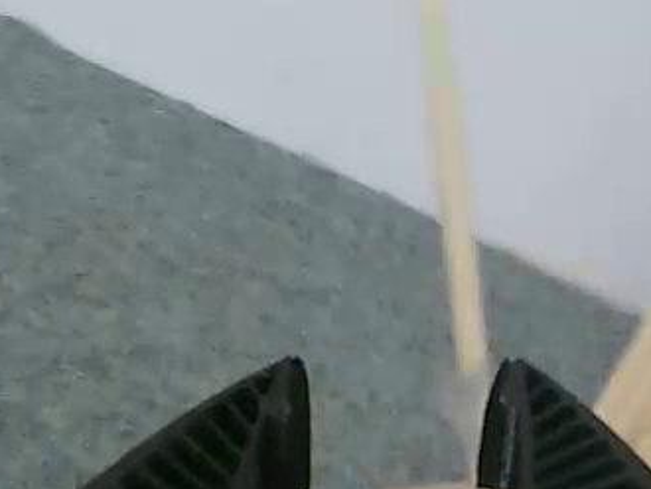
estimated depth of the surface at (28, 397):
37 cm
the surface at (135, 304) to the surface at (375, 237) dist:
13 cm
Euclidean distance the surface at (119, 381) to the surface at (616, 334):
25 cm
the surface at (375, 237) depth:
47 cm
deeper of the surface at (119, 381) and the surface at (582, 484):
the surface at (119, 381)
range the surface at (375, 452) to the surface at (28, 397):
15 cm
